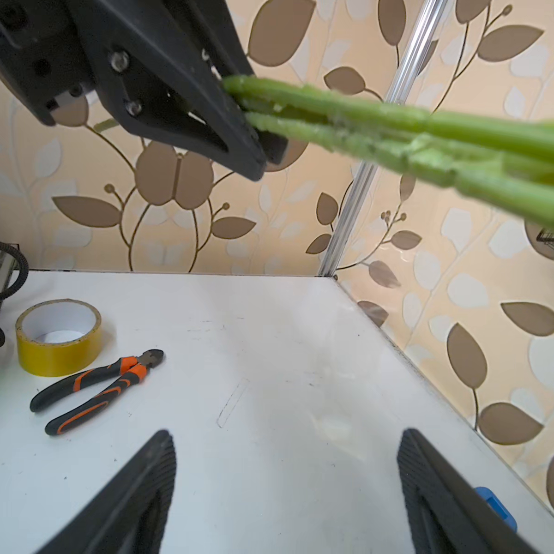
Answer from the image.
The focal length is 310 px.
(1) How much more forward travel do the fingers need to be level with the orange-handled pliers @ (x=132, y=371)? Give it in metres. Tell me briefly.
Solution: Estimated 0.261 meters.
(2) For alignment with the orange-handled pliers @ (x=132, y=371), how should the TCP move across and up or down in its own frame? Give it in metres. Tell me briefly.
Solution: Go 0.214 meters to the left and 0.218 meters down.
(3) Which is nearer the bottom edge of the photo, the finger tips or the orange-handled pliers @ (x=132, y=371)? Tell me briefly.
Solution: The finger tips are closer to the bottom edge than the orange-handled pliers @ (x=132, y=371).
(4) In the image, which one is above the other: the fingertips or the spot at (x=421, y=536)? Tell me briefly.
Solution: In the image, the fingertips are above the spot at (x=421, y=536).
